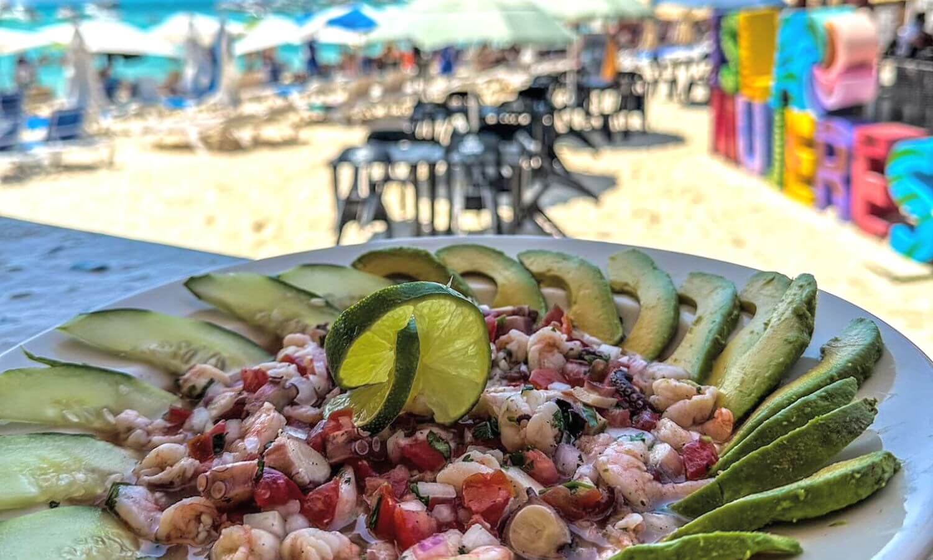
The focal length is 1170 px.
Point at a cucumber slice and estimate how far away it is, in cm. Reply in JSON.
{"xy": [165, 339], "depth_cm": 43.2}
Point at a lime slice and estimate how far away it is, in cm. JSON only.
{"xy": [436, 340], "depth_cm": 37.5}
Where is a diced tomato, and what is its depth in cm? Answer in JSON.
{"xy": [578, 502], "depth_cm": 34.9}
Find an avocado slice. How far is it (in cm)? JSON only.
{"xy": [800, 498], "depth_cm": 31.1}
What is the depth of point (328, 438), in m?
0.37
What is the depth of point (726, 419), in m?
0.38
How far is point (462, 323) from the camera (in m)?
0.37
